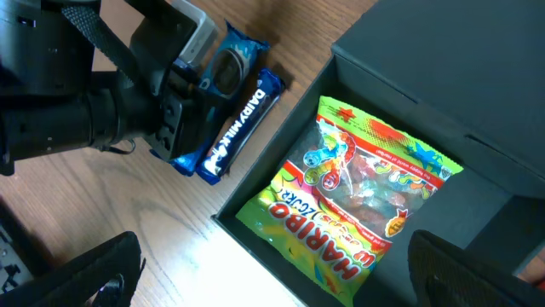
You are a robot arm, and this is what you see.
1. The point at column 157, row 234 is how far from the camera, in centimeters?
36.1 cm
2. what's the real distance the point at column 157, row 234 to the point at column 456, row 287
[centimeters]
36.0 cm
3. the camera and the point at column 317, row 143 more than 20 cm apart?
yes
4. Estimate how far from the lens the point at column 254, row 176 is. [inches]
10.3 in
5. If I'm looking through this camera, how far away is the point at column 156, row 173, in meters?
0.368 m
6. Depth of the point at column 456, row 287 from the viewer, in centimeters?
6.6 cm
